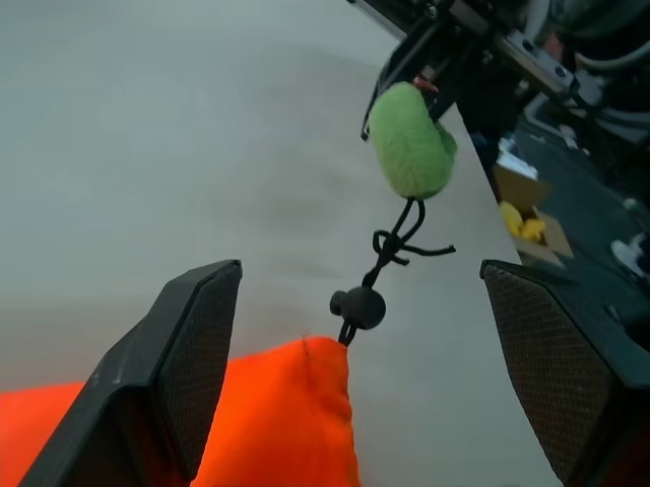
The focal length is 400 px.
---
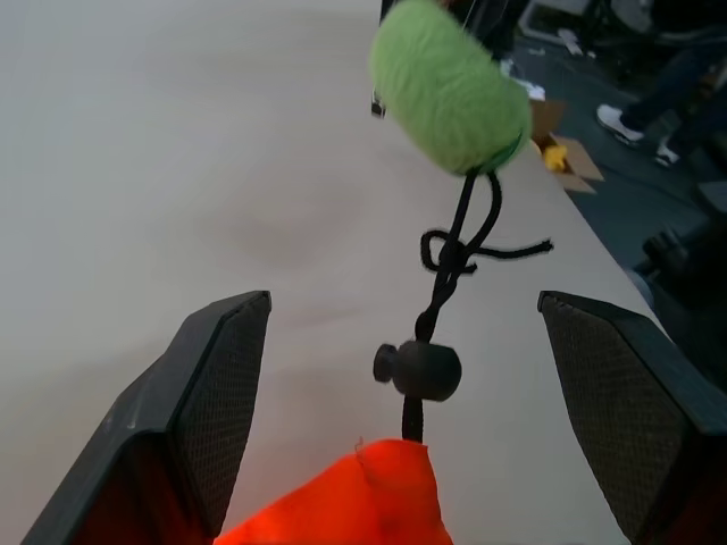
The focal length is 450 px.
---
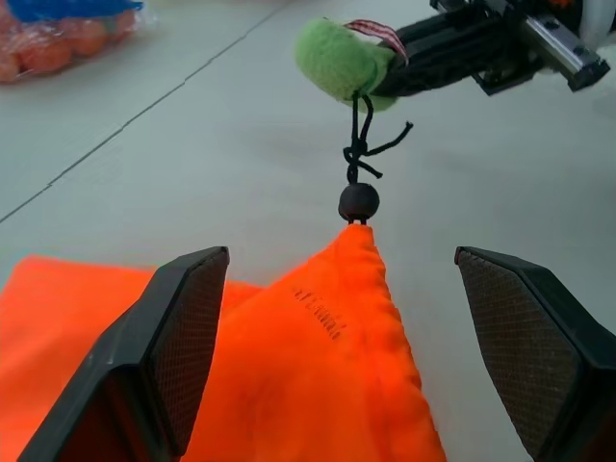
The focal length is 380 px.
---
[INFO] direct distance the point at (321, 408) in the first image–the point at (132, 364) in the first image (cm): 7.0
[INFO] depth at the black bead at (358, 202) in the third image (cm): 15.6
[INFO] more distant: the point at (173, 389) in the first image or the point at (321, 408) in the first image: point at (321, 408) in the first image
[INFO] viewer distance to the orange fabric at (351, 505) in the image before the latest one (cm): 8.8
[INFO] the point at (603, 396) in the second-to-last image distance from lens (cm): 7.6
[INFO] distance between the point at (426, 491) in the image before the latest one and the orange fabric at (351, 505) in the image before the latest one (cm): 1.5
